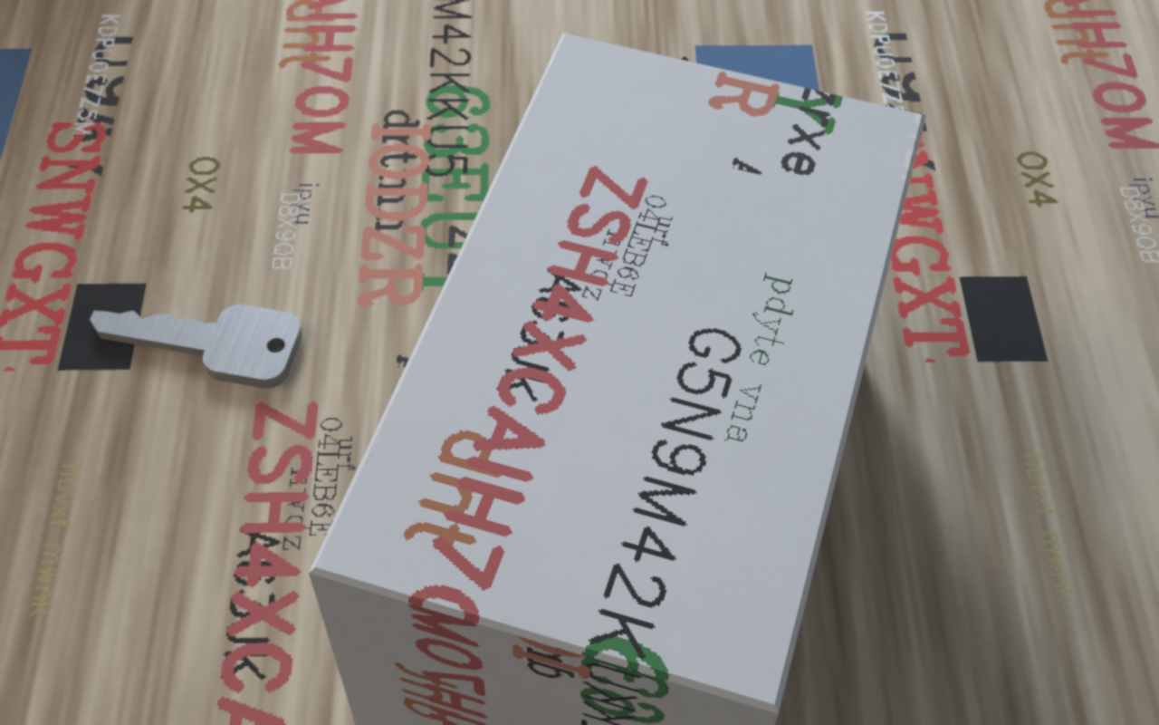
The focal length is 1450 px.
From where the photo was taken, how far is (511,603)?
0.20 meters

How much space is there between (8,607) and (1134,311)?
0.24 metres

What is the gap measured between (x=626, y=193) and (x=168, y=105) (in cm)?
16.0

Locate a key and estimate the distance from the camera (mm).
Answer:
(218,343), 311 mm

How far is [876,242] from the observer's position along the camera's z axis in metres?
0.24

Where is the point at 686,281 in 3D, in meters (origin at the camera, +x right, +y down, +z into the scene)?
(0.017, -0.013, 0.233)

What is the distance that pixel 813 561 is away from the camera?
205mm

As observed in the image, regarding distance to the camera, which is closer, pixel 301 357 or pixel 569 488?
pixel 569 488

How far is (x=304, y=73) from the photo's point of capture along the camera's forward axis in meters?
0.36

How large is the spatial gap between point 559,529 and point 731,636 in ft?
0.09

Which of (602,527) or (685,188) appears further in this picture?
(685,188)

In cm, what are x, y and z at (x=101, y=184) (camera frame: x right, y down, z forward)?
(-11.2, -4.2, 34.1)

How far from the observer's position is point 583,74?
0.854 feet

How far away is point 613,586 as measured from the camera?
0.663 feet

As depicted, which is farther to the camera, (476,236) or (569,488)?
(476,236)

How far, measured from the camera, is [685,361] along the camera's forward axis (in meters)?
0.22

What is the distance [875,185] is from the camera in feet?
0.81

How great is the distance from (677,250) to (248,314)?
0.12m
